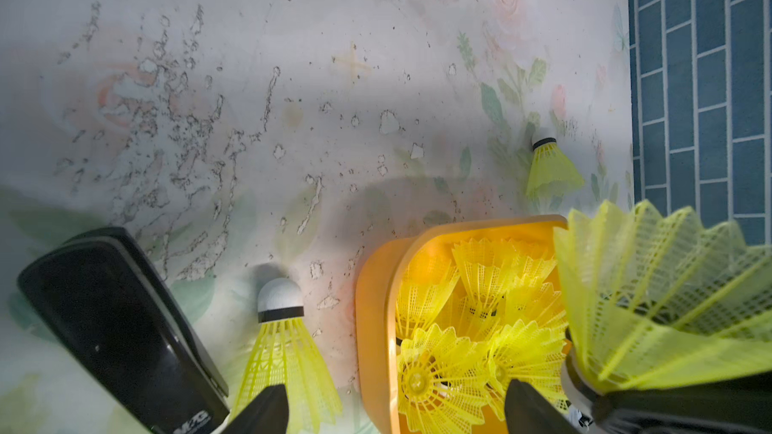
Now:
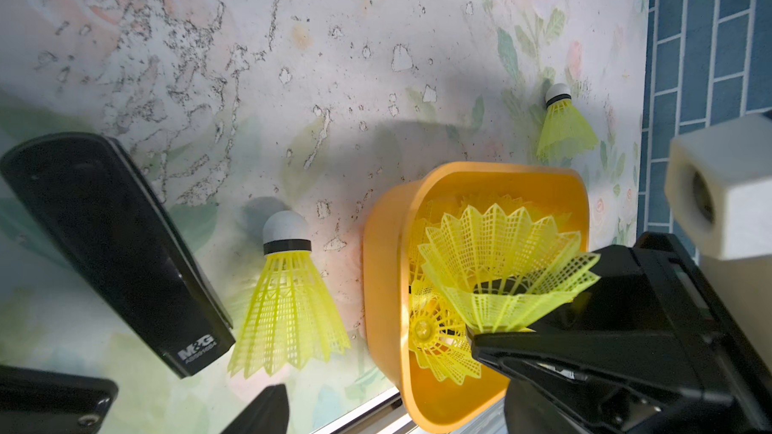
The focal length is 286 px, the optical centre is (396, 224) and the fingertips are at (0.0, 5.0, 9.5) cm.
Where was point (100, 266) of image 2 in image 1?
[100, 358]
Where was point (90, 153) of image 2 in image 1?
[97, 255]
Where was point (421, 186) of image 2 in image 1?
[407, 251]
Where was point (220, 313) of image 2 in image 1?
[215, 384]
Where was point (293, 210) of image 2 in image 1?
[287, 276]
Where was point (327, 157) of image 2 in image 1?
[319, 221]
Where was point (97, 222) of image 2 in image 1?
[101, 317]
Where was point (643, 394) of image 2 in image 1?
out of view
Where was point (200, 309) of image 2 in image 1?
[195, 387]
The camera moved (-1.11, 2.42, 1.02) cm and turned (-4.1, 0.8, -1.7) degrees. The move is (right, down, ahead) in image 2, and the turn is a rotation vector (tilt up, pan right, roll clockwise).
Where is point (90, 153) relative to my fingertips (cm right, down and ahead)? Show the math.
In image 1: (97, 255)
Lens distortion: small, but non-square pixels can throw off triangulation
Depth ≈ 10.5 cm
Right of the camera = (x − centre x) × depth ÷ focal length = (90 − 396) × 10.5 ÷ 286 = -11.2 cm
Down from the camera = (y − centre y) × depth ÷ focal length = (153 − 224) × 10.5 ÷ 286 = -2.6 cm
Offset = (right, down, depth) − fingertips = (-11.2, -2.6, 10.5) − (0.0, 5.0, 9.5) = (-11.2, -7.6, 1.0) cm
Would closing now pinch that exact spot? no
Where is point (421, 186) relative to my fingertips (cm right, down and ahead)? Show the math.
In image 1: (407, 251)
Lens distortion: small, but non-square pixels can throw off triangulation
Depth ≈ 16.1 cm
Right of the camera = (x − centre x) × depth ÷ focal length = (421 − 396) × 16.1 ÷ 286 = 1.4 cm
Down from the camera = (y − centre y) × depth ÷ focal length = (186 − 224) × 16.1 ÷ 286 = -2.1 cm
Offset = (right, down, depth) − fingertips = (1.4, -2.1, 16.1) − (0.0, 5.0, 9.5) = (1.4, -7.1, 6.6) cm
Would closing now pinch that exact spot? no
